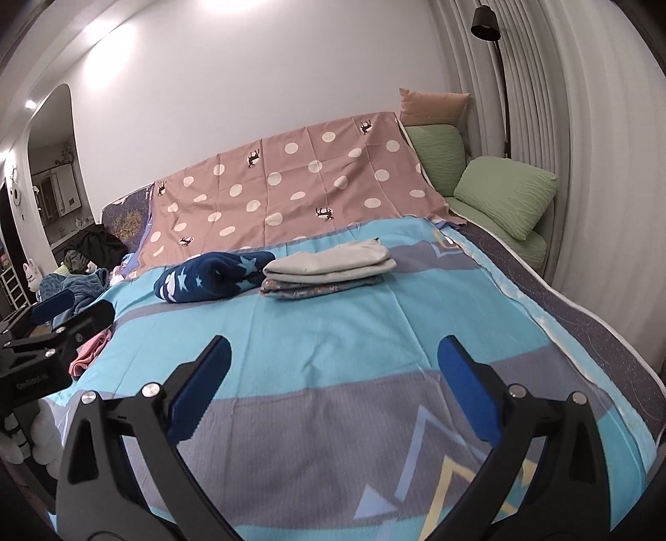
Measured from the camera, the point at (488, 449) is 16.2 centimetres away.
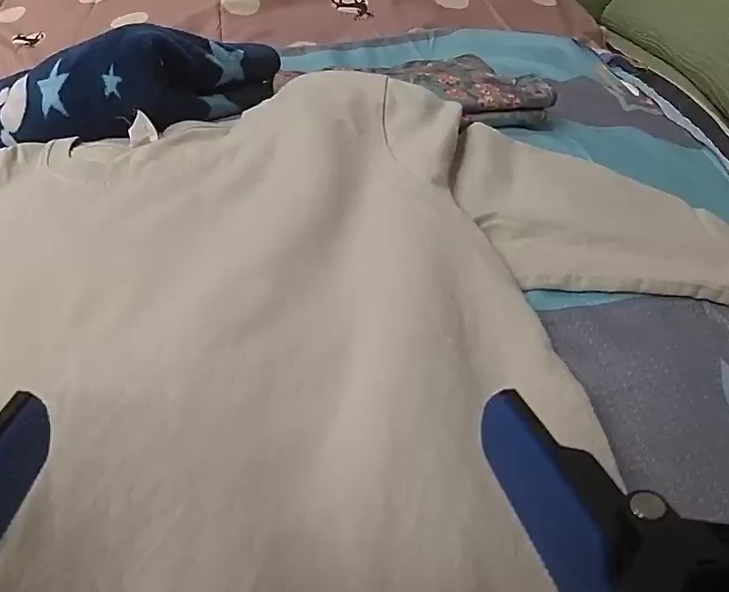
Measured from the camera, the point at (317, 432) is 18.8 centimetres away.
